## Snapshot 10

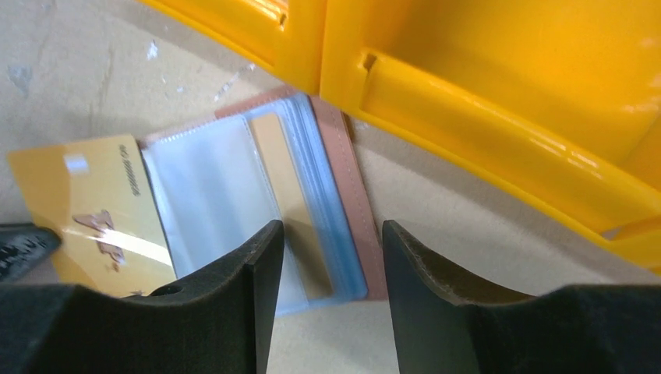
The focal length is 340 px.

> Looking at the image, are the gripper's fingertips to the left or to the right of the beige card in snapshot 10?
Right
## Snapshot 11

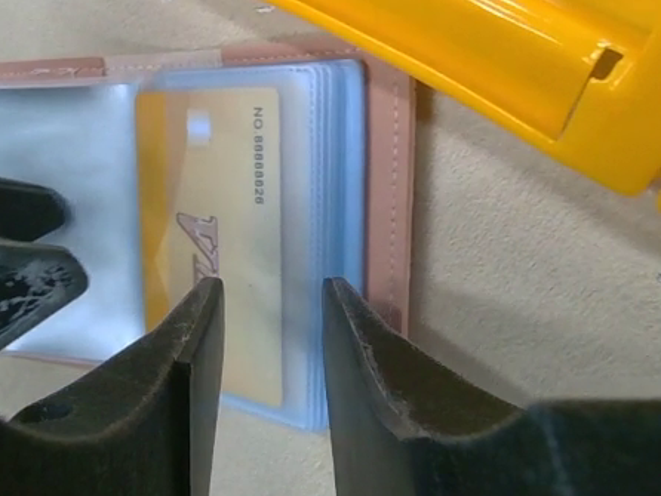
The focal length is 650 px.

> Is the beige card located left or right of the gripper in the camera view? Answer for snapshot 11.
Left
